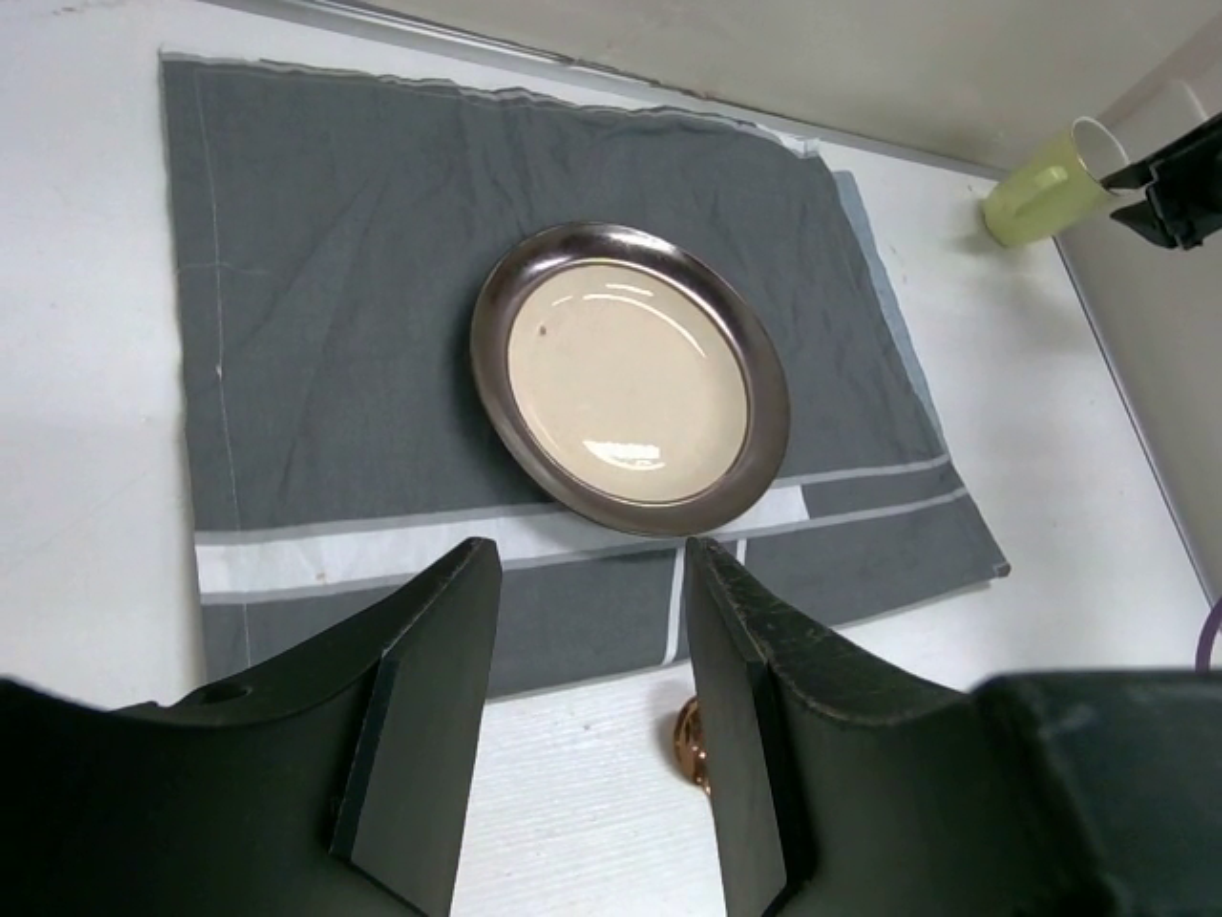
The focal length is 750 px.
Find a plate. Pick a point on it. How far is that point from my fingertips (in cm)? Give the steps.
Where the fingertips would meet: at (586, 551), depth ≈ 14.9 cm
Plate: at (631, 381), depth ≈ 49.2 cm
Forward = object depth − fingertip depth = 49.2 − 14.9 = 34.3 cm
Right of the fingertips ≈ 1.6 cm
Down from the fingertips ≈ -7.4 cm
Total distance = √(forward² + right² + down²) = √(34.3² + 1.6² + (-7.4)²) = 35.1 cm
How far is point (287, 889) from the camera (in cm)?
6.3
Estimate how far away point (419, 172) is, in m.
0.48
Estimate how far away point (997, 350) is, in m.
0.69
